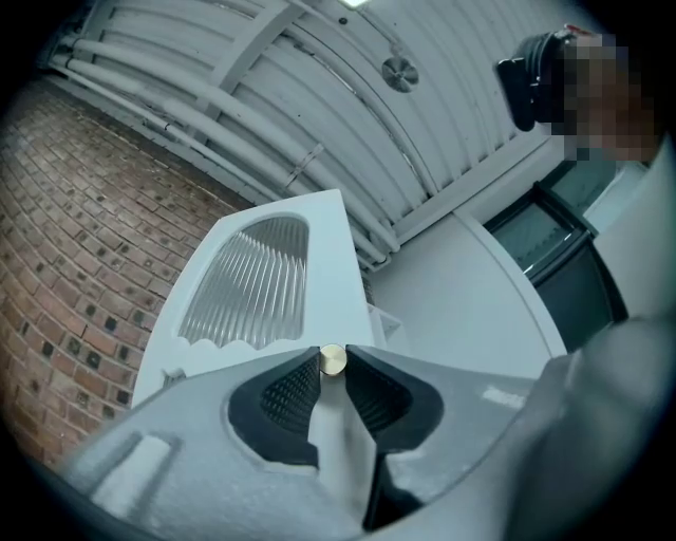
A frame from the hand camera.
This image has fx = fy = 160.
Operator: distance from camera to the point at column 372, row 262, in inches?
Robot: around 55.8 inches
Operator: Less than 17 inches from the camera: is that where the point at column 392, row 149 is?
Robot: no
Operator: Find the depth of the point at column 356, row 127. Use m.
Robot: around 0.935 metres
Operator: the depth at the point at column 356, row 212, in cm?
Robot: around 100.8 centimetres
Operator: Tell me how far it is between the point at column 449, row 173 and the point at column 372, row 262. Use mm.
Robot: around 1136 millimetres
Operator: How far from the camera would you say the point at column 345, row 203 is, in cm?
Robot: around 95.6 centimetres
